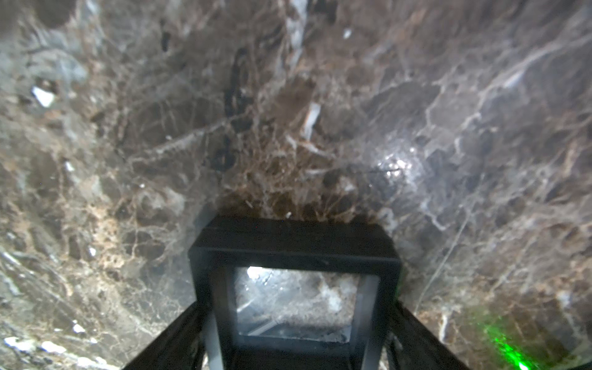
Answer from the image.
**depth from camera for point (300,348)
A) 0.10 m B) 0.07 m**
A)

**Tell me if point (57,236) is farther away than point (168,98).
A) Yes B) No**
A)

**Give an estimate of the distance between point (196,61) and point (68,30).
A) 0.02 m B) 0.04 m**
B)

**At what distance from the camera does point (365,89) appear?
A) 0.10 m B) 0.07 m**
B)

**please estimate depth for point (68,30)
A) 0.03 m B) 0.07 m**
B)

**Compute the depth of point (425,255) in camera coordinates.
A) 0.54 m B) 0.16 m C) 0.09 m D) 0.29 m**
C)

